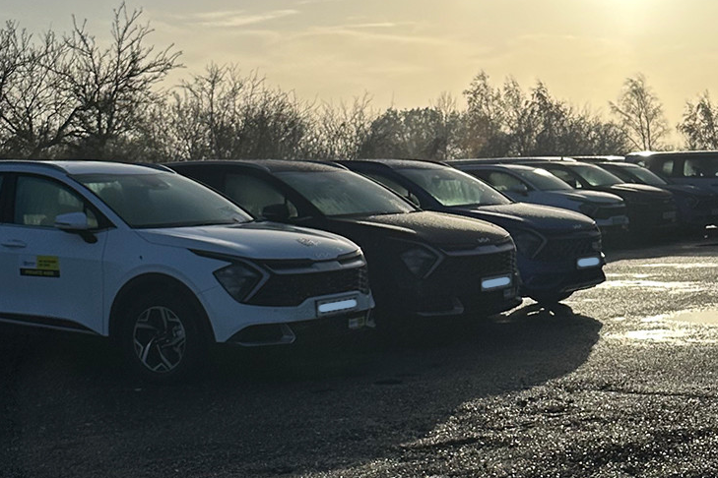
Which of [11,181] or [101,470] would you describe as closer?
[101,470]

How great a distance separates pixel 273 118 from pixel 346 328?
1184 inches

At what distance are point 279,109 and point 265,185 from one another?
27652 mm

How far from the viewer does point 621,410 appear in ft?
28.3

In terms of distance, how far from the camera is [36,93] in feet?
112

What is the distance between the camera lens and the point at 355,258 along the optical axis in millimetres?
11209

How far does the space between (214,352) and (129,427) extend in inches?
61.8

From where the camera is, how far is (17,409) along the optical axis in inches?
386

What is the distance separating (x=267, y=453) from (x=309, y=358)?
4.13 meters

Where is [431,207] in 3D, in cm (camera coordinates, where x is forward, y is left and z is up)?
(1496, -81, 36)

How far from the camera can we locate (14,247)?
11.3 m

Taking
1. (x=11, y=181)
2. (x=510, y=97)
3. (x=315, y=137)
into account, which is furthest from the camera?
(x=510, y=97)

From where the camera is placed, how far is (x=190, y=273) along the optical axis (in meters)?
10.4

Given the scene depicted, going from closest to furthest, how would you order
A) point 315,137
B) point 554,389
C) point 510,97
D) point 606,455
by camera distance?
point 606,455 < point 554,389 < point 315,137 < point 510,97

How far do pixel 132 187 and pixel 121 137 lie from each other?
23661 millimetres

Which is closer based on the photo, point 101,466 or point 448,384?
point 101,466

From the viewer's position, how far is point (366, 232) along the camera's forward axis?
12.6 meters

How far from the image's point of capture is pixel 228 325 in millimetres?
10287

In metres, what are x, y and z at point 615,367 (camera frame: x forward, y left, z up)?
(10.49, -2.03, -1.02)

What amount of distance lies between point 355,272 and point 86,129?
79.5 feet

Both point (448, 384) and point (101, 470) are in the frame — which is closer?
point (101, 470)

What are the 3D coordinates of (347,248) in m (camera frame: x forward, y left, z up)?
(11.22, 0.09, -0.08)

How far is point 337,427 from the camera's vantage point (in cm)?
854
